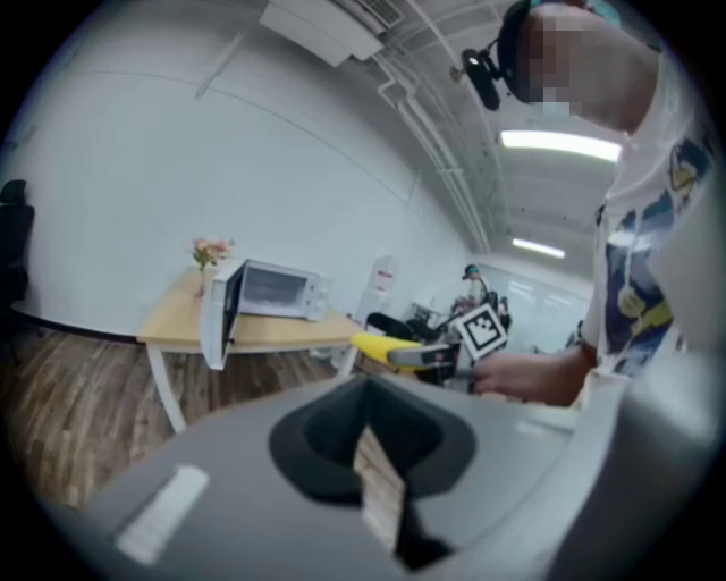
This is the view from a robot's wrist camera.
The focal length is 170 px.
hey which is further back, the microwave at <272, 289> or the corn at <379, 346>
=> The microwave
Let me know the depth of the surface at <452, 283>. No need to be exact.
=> Approximately 4.6 meters
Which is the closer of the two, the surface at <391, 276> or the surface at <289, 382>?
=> The surface at <289, 382>
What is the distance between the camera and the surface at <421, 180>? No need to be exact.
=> Approximately 2.5 meters
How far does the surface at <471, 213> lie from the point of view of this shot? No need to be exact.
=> Approximately 3.1 meters
